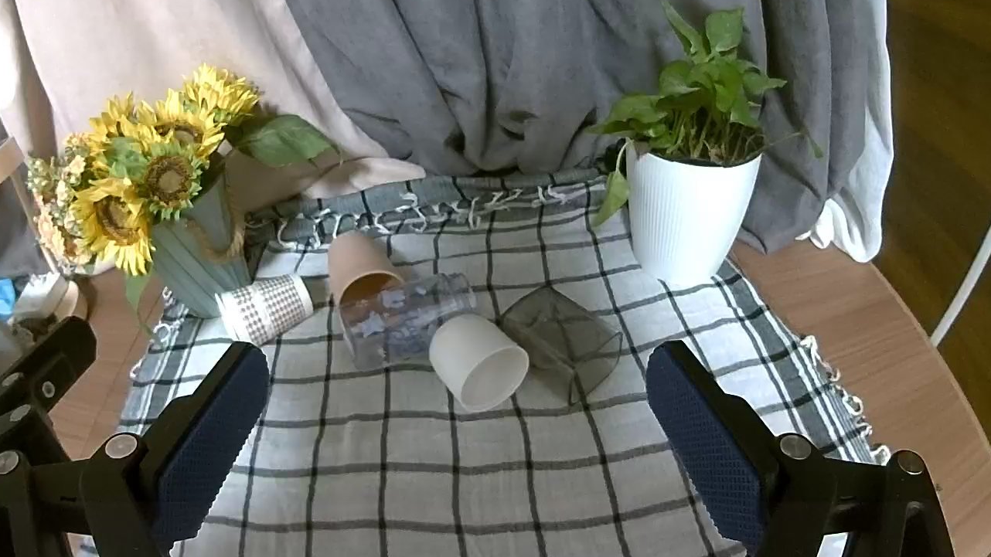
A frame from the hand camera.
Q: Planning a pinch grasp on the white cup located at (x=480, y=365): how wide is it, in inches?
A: My estimate is 2.5 in.
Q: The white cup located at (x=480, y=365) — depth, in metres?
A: The camera is 0.354 m from the white cup located at (x=480, y=365).
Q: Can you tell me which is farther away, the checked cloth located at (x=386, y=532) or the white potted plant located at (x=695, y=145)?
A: The white potted plant sits farther back.
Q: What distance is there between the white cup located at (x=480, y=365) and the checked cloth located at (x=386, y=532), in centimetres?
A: Around 15.4 cm.
